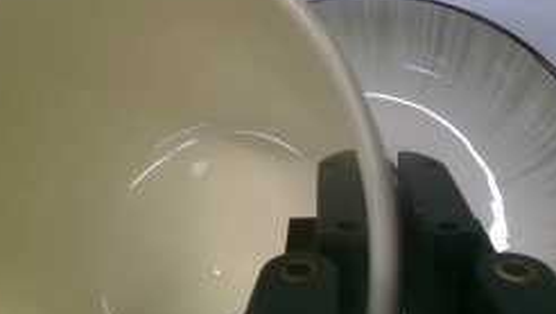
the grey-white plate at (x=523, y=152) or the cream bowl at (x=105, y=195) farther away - The cream bowl.
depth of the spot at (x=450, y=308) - 7.1cm.
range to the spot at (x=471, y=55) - 16.5cm.
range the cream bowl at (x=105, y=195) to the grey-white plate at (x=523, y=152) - 14.0cm.
